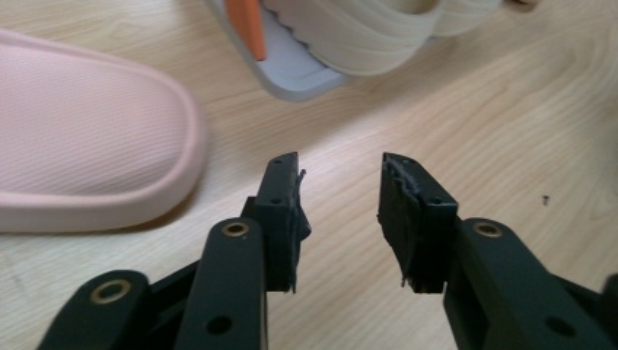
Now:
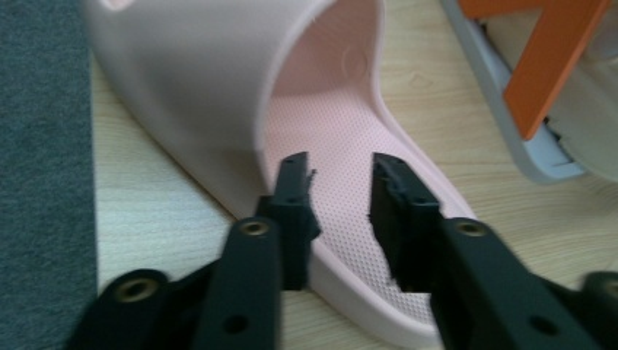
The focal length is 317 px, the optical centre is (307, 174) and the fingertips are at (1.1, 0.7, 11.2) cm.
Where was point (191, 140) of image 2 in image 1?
out of view
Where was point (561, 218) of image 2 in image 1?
[325, 130]
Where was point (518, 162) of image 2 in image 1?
[265, 86]
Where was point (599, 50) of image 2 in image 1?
out of view
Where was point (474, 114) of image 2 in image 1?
[206, 48]
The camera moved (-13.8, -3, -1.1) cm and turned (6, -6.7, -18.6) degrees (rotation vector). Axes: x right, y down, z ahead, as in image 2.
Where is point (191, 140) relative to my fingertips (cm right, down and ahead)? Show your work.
Match in image 1: out of view, so can't triangulate
Estimated depth ≈ 13.0 cm
Right of the camera = (x - centre x) · depth / focal length = (191 - 307) · 13.0 / 317 = -4.8 cm
Down from the camera = (y - centre y) · depth / focal length = (140 - 174) · 13.0 / 317 = -1.4 cm
From the fingertips = (right, down, depth) - fingertips = (-4.8, -1.4, 13.0) - (1.1, 0.7, 11.2) = (-5.9, -2.1, 1.8) cm
Between the fingers? no
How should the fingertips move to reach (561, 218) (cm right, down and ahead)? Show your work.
Match in image 1: (325, 130)
Lens distortion: small
Corrected for the turn = (325, 130) rotated by (-6, 6.7, 18.6) degrees = (370, 177)
Disparity in x = 370 - 561 = -191 px
Pixels from centre = 370 - 307 = 63 px
Depth = (focal length · move right - pixels from centre · move ahead) / disparity = (317 · (-13.8) - 63 · (-1.1)) / (-191) = (-4374.6 - (-69.3)) / (-191) = -4305.3 / (-191) = 22.5 cm
Right of the camera ≈ 18.3 cm
Down from the camera ≈ 3.1 cm
From the fingertips = (right, down, depth) - fingertips = (18.3, 3.1, 22.5) - (1.1, 0.7, 11.2) = (17.2, 2.4, 11.3) cm
Between the fingers? no
